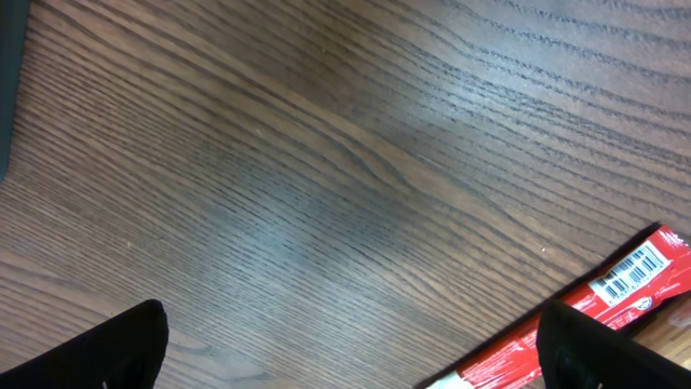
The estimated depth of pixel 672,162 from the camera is fifteen centimetres.
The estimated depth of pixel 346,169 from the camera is seventeen centimetres.
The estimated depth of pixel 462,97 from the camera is fifteen centimetres.
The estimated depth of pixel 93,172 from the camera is eighteen centimetres.
